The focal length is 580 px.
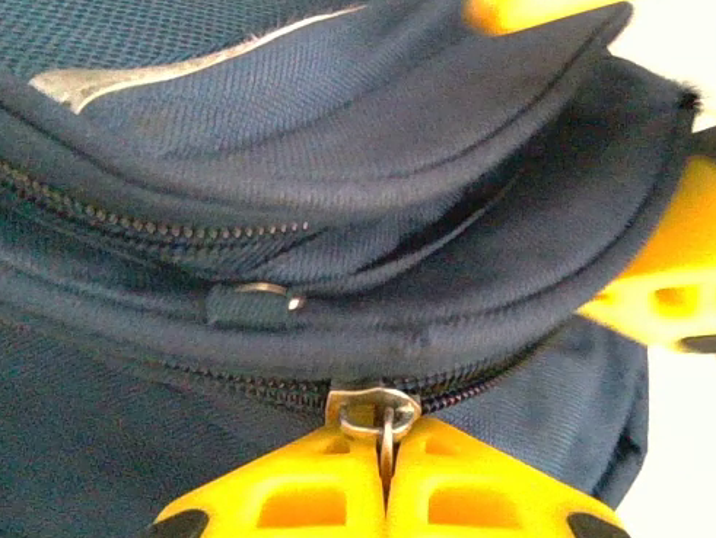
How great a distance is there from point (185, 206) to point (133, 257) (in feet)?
0.04

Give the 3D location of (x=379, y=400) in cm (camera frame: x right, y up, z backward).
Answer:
(0.3, -2.0, -9.0)

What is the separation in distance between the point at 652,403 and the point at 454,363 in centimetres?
25.6

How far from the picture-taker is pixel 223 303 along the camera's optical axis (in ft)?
0.28

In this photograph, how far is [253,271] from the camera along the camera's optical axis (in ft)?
0.29

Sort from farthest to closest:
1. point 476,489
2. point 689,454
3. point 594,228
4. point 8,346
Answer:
point 689,454 → point 8,346 → point 594,228 → point 476,489

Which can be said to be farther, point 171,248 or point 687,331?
point 687,331

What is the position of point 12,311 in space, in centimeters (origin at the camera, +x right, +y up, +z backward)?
(-5.1, -0.6, -8.6)

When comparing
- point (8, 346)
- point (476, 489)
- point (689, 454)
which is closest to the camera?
point (476, 489)

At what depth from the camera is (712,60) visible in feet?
1.43

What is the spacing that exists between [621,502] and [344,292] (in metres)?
0.24

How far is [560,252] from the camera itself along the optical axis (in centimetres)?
10.0

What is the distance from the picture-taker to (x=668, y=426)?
0.30 metres

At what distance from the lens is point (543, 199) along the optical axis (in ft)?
0.36

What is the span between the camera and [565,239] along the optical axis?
10.3 centimetres

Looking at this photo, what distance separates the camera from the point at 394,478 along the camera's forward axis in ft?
0.24

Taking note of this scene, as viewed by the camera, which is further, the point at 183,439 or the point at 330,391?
the point at 183,439

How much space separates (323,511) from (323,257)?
3.7 cm

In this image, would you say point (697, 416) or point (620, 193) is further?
point (697, 416)

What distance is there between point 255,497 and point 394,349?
0.095ft

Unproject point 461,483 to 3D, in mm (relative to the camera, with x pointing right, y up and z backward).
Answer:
(13, -27, -73)

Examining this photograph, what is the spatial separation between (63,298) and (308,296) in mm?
36

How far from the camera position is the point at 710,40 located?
0.45 m
